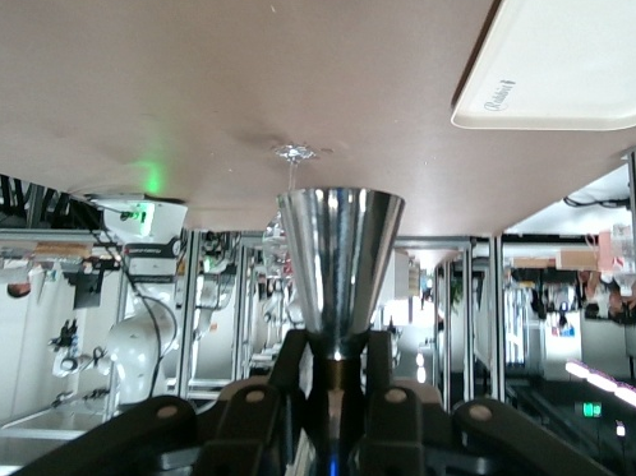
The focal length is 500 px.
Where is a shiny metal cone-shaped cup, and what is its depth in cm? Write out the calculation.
Pixel: (340, 229)
Opposite edges: (340, 188), (340, 359)
Size in pixels = 359 - 188 = 171 px
Physical size ≈ 5.1 cm
Distance = focal length × physical size / size in pixels = 500 × 5.1 / 171 = 14.9 cm
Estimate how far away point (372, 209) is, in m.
0.150
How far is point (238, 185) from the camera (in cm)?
105.6
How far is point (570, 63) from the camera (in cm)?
44.4
